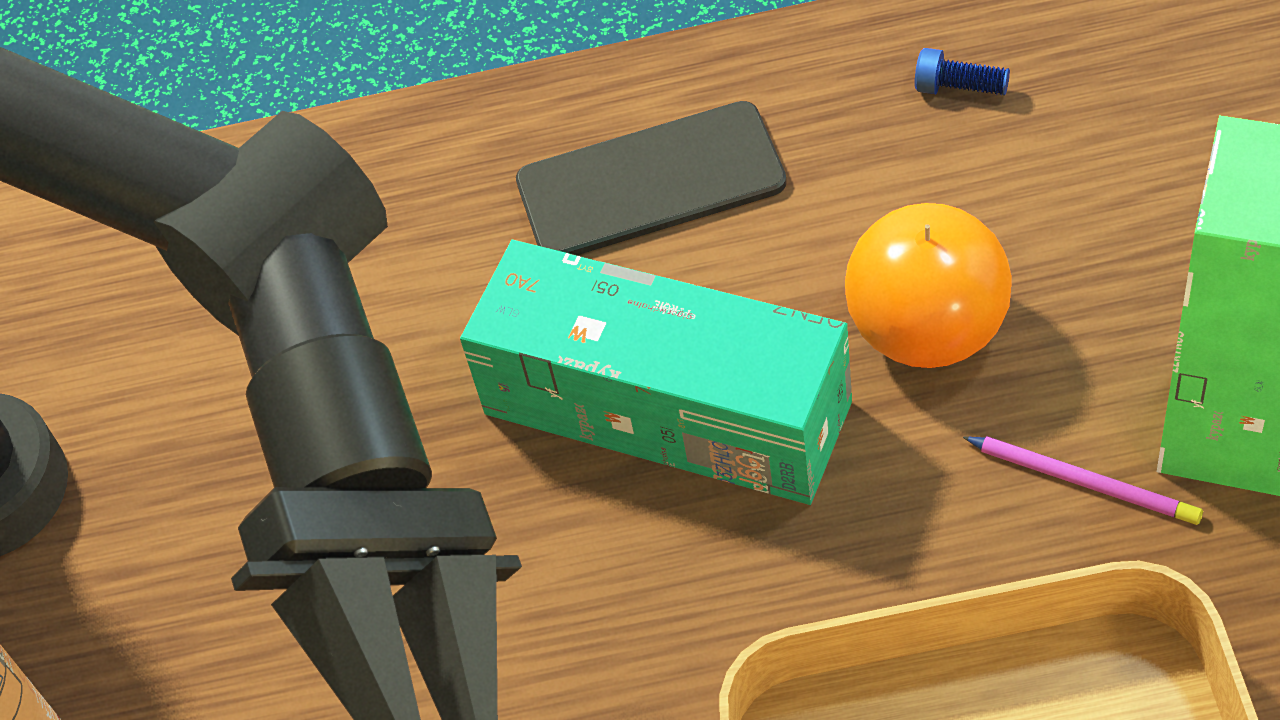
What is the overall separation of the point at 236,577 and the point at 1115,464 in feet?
1.541

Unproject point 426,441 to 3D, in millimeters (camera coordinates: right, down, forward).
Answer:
(-111, 42, 1091)

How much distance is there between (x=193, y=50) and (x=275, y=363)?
1715 mm

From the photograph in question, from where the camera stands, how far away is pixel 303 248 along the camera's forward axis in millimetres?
838

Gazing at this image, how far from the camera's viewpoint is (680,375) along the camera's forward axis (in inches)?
39.74

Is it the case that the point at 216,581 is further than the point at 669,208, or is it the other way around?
the point at 669,208

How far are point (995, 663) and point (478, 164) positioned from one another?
0.420m

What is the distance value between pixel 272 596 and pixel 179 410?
0.432ft

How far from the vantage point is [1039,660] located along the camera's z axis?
977mm

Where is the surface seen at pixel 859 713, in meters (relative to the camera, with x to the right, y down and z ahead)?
(0.102, 0.164, 0.973)

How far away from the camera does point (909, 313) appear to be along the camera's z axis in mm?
1026

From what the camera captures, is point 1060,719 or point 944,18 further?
point 944,18

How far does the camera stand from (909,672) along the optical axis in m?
0.981

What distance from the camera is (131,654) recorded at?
1039 millimetres

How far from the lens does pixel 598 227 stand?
1147 millimetres

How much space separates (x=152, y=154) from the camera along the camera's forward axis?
84.2 centimetres

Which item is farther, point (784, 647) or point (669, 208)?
point (669, 208)
